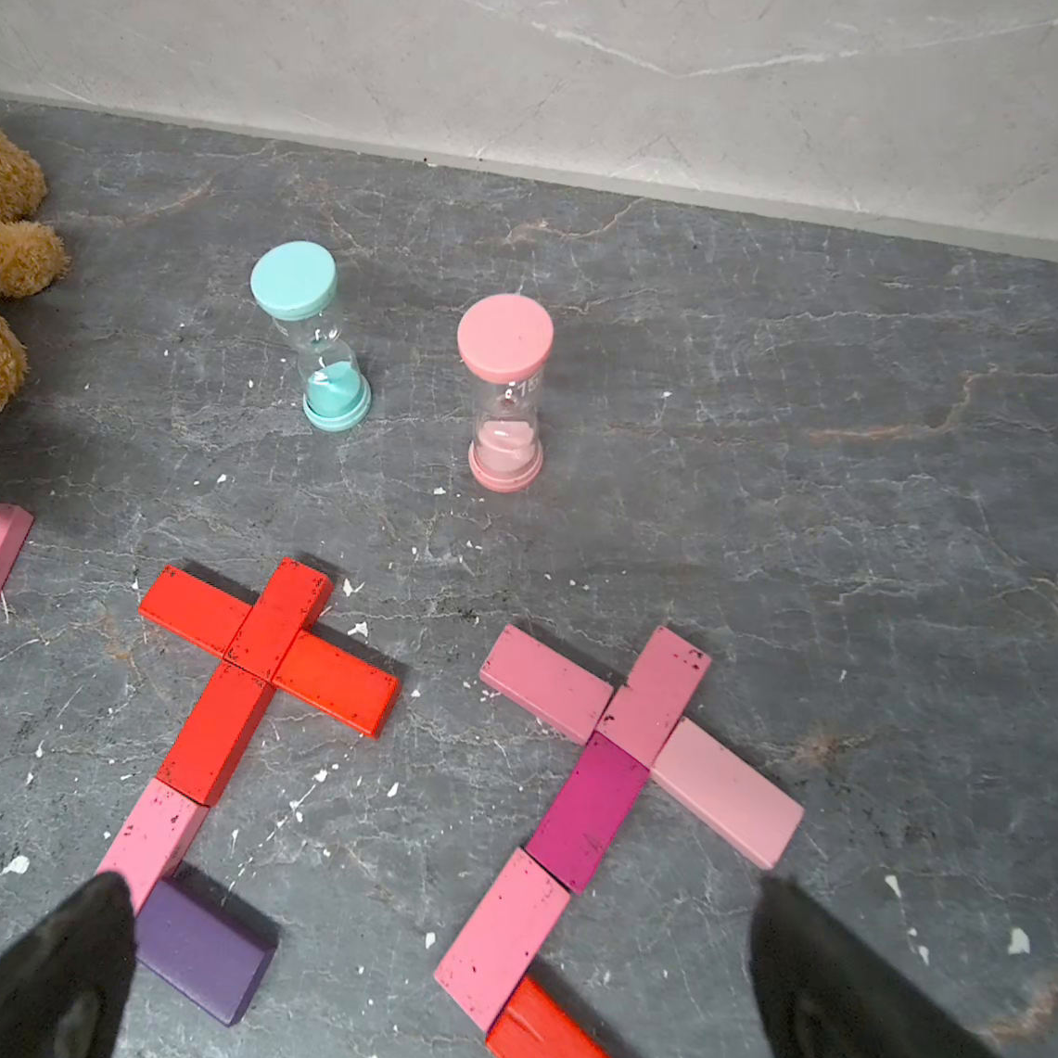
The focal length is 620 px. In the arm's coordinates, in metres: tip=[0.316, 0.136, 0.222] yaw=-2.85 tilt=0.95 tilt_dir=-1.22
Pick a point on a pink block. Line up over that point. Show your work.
Pink block: pixel (504, 932)
Where the gripper would land: (490, 902)
Offset right in the picture: about 0.005 m
Offset up in the picture: about -0.011 m
Picture right, in the arm's axes = (cos(yaw), sin(yaw)) = (cos(-2.85), sin(-2.85)) = (-0.958, -0.287)
Picture up, in the arm's axes = (-sin(yaw), cos(yaw)) = (0.287, -0.958)
Move = offset right * picture right + offset up * picture up = 0.005 * (-0.958, -0.287) + (-0.011) * (0.287, -0.958) = (-0.008, 0.009) m
New position = tip + move = (0.316, 0.136) + (-0.008, 0.009) = (0.308, 0.145) m
Length of the move = sqrt((-0.008)^2 + 0.009^2) = 0.012 m
Lined up before moving (within 0.02 m)? 0.012 < 0.02, so yes
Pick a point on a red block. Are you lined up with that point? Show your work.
Red block: pixel (325, 677)
Where the gripper would land: (490, 902)
Offset right in the picture: about -0.082 m
Offset up in the picture: about 0.093 m
Picture right, in the arm's axes = (cos(yaw), sin(yaw)) = (cos(-2.85), sin(-2.85)) = (-0.958, -0.287)
Picture up, in the arm's axes = (-sin(yaw), cos(yaw)) = (0.287, -0.958)
Move = offset right * picture right + offset up * picture up = -0.082 * (-0.958, -0.287) + 0.093 * (0.287, -0.958) = (0.105, -0.066) m
New position = tip + move = (0.316, 0.136) + (0.105, -0.066) = (0.421, 0.070) m
Length of the move = sqrt(0.105^2 + (-0.066)^2) = 0.124 m
Lined up (within 0.02 m)? 0.124 >= 0.02, so no
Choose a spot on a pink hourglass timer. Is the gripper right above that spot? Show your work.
Pink hourglass timer: pixel (504, 329)
Where the gripper would land: (490, 902)
Offset right in the picture: about 0.014 m
Offset up in the picture: about 0.217 m
Picture right, in the arm's axes = (cos(yaw), sin(yaw)) = (cos(-2.85), sin(-2.85)) = (-0.958, -0.287)
Picture up, in the arm's axes = (-sin(yaw), cos(yaw)) = (0.287, -0.958)
Move = offset right * picture right + offset up * picture up = 0.014 * (-0.958, -0.287) + 0.217 * (0.287, -0.958) = (0.049, -0.212) m
New position = tip + move = (0.316, 0.136) + (0.049, -0.212) = (0.365, -0.076) m
Length of the move = sqrt(0.049^2 + (-0.212)^2) = 0.218 m
Lined up (within 0.02 m)? 0.218 >= 0.02, so no
